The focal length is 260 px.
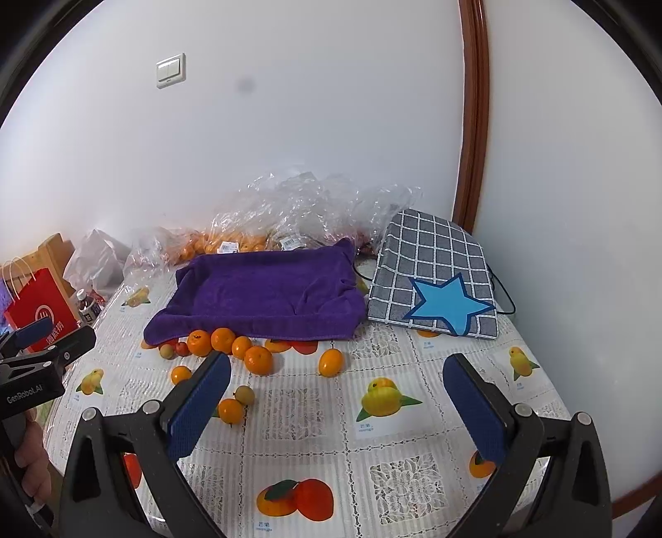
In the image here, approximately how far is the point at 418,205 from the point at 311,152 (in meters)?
0.337

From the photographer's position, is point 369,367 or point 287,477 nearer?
point 287,477

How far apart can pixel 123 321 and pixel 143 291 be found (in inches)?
4.00

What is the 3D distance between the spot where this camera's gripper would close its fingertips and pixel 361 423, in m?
0.202

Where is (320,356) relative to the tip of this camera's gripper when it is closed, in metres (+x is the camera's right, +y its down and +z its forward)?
(-0.022, 0.069, 0.215)

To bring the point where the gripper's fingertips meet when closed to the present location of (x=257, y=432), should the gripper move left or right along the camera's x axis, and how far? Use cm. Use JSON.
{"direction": "left", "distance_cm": 9.7}

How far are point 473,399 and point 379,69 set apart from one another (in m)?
0.696

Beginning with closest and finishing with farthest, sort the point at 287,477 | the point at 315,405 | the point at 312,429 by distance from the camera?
the point at 287,477
the point at 312,429
the point at 315,405

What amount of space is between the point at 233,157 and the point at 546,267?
0.778m

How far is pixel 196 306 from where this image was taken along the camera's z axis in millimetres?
441

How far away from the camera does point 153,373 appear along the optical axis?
311 millimetres

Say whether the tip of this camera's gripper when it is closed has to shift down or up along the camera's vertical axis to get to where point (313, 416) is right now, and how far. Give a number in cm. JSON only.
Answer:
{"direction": "down", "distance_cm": 13.1}

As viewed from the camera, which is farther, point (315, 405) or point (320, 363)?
point (320, 363)

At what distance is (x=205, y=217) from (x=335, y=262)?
415 millimetres

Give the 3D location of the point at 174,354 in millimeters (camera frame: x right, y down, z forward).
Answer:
(-268, 123, 348)

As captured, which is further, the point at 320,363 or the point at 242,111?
the point at 242,111

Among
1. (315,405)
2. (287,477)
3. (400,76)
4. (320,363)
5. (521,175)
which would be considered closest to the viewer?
(287,477)

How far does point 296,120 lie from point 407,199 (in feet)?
1.096

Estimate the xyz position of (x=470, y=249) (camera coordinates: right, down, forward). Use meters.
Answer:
(0.306, -0.071, 0.519)

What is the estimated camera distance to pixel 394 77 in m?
0.481

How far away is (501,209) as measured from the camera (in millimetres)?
529

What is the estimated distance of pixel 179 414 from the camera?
0.063 metres

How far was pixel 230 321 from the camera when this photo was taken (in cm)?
37.3

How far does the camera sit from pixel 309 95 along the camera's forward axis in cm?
50.0

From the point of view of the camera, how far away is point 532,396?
27.1 centimetres

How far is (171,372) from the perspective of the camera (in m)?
0.318

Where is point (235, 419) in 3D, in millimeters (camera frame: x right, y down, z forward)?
(-122, 167, 259)
